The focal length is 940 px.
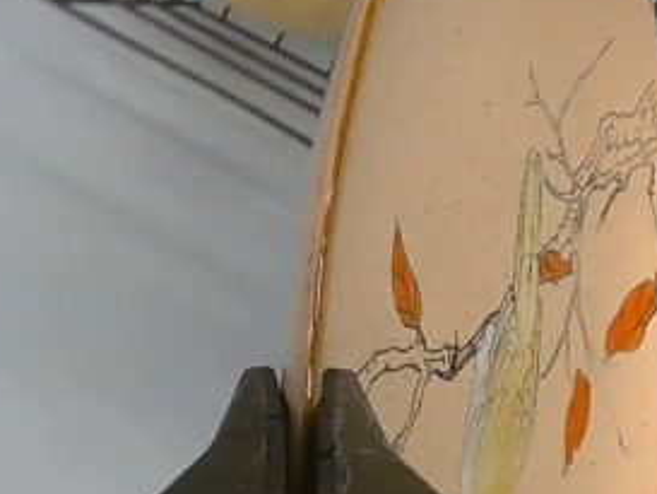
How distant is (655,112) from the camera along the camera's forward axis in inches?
10.45

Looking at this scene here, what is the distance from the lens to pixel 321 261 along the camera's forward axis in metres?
0.135

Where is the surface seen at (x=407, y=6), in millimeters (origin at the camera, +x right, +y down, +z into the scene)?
(14, -44, 170)

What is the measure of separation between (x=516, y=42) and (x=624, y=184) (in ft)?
0.241

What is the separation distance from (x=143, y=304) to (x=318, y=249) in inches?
15.50

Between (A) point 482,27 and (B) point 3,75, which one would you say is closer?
(A) point 482,27

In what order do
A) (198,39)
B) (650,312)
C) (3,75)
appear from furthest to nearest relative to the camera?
(3,75)
(198,39)
(650,312)

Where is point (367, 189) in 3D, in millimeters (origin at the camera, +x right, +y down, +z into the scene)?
(7, -11, 167)

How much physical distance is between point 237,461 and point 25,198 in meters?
0.458

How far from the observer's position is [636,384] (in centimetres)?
26.9

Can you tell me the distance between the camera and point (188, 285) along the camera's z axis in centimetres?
50.4

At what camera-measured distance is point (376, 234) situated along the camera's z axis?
0.170 meters

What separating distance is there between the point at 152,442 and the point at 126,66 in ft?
0.680

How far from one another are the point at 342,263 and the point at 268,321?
1.107 feet

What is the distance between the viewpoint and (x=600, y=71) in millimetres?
241

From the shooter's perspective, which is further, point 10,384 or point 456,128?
point 10,384

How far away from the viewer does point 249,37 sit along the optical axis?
0.475 meters

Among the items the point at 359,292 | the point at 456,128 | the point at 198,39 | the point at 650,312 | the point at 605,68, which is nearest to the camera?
the point at 359,292

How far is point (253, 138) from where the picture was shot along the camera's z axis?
0.483 m

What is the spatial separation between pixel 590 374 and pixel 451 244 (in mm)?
87

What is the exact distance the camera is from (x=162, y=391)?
1.699ft

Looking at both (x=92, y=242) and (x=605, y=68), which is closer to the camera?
(x=605, y=68)

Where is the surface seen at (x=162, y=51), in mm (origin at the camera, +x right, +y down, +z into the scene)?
(-87, -103, 491)
